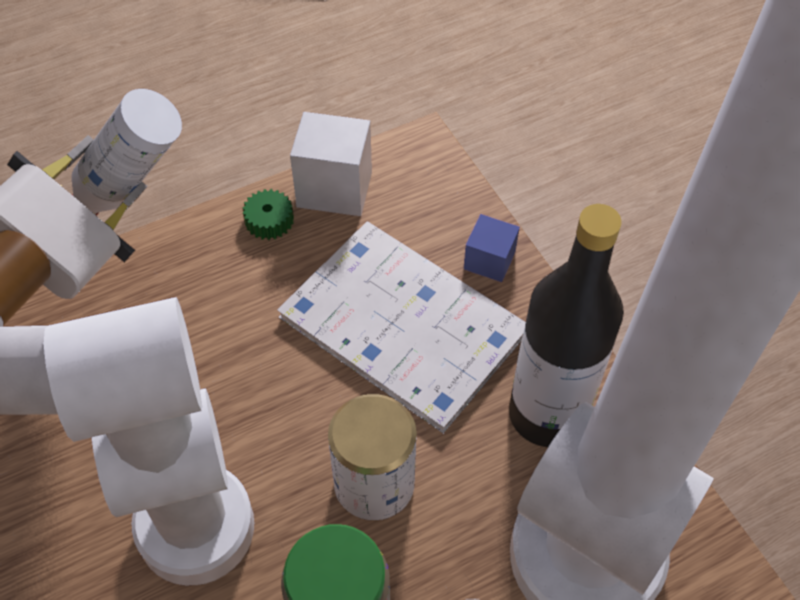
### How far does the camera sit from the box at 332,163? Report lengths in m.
1.042m

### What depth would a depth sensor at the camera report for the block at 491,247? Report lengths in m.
1.033m

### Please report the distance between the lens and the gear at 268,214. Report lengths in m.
1.082m

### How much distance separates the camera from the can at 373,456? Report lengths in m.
0.834m

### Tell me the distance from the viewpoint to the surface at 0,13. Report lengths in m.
2.351m

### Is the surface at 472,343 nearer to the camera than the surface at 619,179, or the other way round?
the surface at 472,343

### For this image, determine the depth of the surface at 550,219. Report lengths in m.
2.028m

